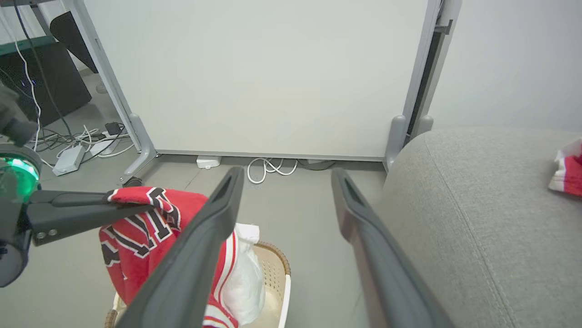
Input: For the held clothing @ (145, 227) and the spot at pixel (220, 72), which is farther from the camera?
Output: spot at pixel (220, 72)
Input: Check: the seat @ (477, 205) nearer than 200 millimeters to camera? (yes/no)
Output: No.
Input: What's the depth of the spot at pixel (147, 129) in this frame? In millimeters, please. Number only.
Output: 873
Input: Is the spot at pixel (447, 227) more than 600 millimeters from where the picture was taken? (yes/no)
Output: No.
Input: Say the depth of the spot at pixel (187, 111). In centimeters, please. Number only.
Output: 79.4
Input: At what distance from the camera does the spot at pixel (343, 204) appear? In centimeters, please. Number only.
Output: 8.4
